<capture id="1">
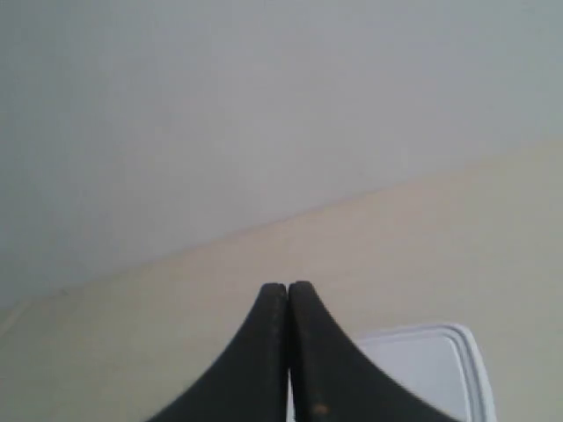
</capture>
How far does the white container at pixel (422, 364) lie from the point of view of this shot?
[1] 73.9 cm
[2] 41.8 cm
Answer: 2
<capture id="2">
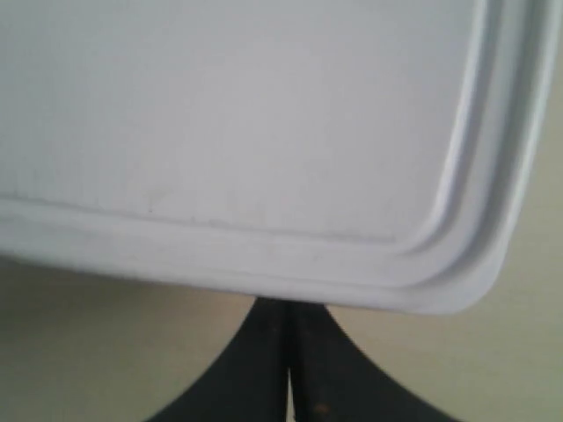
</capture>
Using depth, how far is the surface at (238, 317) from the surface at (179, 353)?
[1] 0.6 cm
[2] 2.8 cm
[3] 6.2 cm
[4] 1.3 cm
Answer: 2
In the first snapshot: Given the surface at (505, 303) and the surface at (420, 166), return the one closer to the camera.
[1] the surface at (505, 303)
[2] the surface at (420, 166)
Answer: 1
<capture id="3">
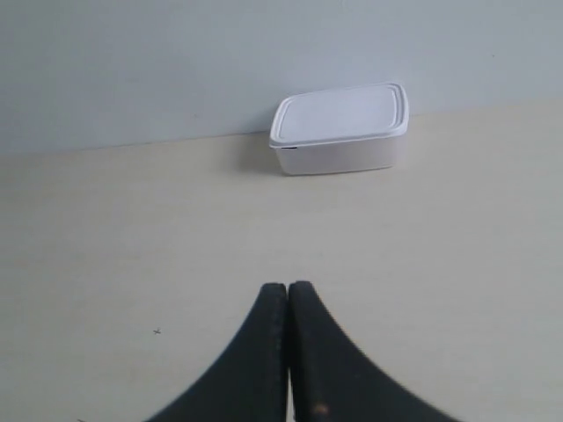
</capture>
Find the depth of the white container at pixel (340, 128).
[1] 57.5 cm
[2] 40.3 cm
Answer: 1
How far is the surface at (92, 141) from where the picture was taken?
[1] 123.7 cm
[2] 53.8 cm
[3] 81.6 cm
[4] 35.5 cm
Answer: 3
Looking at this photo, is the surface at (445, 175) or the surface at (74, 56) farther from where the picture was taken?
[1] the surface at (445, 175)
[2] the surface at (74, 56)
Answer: 2
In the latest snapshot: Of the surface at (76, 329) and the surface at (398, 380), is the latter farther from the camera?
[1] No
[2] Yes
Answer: 1
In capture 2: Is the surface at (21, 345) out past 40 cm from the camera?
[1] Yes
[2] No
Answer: 2
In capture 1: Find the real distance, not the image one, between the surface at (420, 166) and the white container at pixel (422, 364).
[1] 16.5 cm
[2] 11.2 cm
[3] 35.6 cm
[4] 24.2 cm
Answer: 3
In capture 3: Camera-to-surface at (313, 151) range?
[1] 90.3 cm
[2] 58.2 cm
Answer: 2
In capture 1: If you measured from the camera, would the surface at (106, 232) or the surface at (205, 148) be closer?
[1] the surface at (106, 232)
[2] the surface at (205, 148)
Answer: 2
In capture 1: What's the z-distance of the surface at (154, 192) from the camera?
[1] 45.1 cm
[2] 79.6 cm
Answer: 2
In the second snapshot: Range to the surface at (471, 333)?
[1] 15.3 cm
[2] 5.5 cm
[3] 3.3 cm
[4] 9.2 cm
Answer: 1
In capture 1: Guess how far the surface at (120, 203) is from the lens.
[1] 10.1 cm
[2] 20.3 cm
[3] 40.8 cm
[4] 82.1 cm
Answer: 4
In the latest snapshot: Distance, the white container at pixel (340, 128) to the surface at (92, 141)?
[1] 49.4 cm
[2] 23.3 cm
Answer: 1
